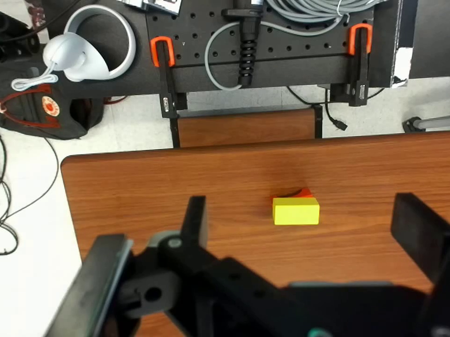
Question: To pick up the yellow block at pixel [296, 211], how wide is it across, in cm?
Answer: That'd be about 3.8 cm.

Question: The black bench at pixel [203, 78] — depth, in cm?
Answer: Looks like 50.2 cm.

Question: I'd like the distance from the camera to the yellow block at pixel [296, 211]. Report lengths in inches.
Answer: The depth is 18.5 in.

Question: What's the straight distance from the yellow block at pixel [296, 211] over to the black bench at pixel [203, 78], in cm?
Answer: Roughly 23.4 cm.

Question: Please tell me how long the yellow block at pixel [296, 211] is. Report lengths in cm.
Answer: close to 6.2 cm

